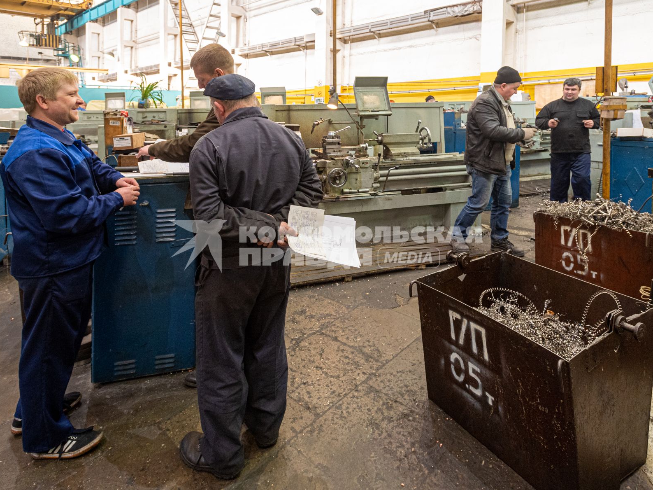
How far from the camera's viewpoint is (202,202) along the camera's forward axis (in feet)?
4.22

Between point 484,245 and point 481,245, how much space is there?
0.02m

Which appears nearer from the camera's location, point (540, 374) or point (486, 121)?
point (540, 374)

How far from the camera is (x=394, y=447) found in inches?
63.6

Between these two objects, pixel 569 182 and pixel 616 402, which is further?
pixel 569 182

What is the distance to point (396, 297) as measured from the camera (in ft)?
9.72

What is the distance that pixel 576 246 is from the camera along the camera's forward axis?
2.58m

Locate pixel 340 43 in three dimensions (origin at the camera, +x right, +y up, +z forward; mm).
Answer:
(349, 4887, 11191)

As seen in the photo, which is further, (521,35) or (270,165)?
(521,35)

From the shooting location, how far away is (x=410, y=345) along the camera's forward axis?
92.6 inches

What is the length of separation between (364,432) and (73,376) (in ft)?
4.48

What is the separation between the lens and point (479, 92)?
27.8 feet

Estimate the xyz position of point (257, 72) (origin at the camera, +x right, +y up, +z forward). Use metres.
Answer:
(-2.00, 5.03, 13.39)

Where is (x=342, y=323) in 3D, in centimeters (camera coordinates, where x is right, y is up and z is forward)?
(9, -44, 261)

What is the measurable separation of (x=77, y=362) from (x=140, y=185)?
0.99 m

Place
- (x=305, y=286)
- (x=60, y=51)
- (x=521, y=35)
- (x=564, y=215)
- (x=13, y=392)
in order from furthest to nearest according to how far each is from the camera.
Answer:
(x=60, y=51)
(x=521, y=35)
(x=305, y=286)
(x=564, y=215)
(x=13, y=392)

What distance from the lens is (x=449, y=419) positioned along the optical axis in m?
1.75

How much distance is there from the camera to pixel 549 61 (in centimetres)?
799

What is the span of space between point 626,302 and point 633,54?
24.2ft

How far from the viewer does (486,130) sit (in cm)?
337

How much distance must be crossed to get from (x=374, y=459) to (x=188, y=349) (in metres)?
0.99

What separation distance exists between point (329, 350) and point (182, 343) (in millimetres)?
713

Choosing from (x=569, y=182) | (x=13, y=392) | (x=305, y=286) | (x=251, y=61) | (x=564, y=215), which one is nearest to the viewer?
(x=13, y=392)
